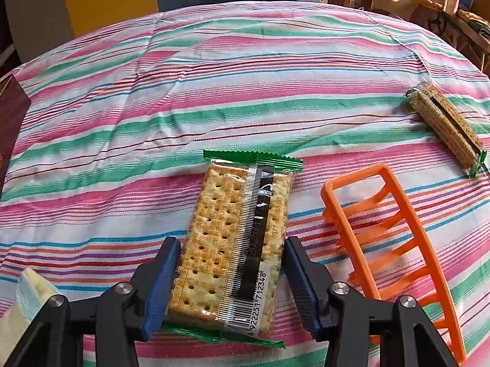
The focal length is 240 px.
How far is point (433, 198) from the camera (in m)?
0.128
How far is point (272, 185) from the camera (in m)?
0.126
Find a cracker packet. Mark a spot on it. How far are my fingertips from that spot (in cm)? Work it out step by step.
Where the fingertips would meet: at (232, 244), depth ~ 12.9 cm
Cracker packet: at (230, 261), depth ~ 10.2 cm
Forward = object depth - fingertip depth = 10.2 - 12.9 = -2.7 cm
Right of the fingertips ~ -0.1 cm
Down from the fingertips ~ 0.0 cm
Distance = sqrt(forward**2 + right**2 + down**2) = sqrt((-2.7)**2 + (-0.1)**2 + 0.0**2) = 2.7 cm
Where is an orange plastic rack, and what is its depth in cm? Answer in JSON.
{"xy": [336, 214], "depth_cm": 10.8}
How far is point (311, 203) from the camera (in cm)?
13.5
